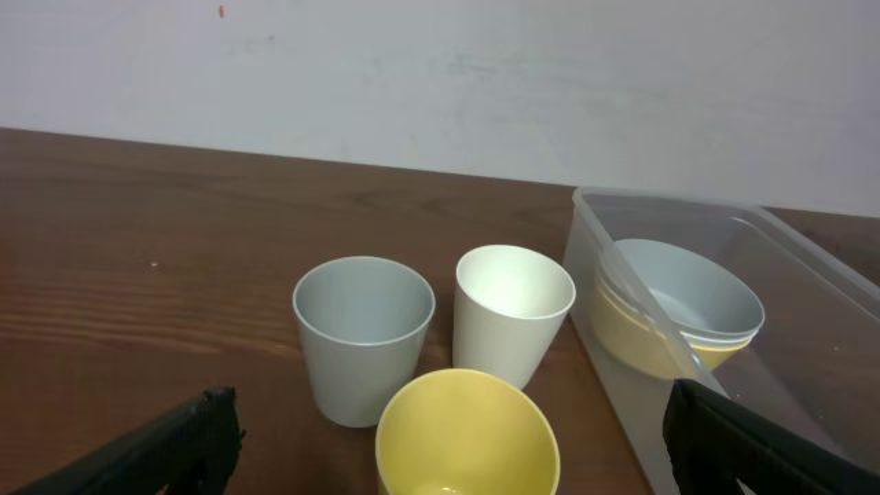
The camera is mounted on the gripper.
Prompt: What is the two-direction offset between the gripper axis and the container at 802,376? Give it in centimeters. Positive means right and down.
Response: [+27.9, +16.8]

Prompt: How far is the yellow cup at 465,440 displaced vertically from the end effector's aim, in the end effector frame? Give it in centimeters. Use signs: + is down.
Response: +11.5

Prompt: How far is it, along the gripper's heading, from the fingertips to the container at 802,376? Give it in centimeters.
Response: 19.5

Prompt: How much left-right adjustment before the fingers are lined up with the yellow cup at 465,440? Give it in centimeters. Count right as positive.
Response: +1.2

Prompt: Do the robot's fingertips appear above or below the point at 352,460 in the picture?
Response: above

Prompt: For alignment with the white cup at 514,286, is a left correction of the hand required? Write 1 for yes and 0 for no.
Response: 0

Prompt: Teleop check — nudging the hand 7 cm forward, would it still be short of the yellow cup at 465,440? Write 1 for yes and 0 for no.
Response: 1

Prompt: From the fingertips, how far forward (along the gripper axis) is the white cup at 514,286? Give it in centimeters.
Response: 20.6

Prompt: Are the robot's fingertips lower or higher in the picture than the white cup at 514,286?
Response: lower

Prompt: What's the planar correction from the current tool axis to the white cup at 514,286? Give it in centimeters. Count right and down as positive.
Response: [+5.1, +9.4]

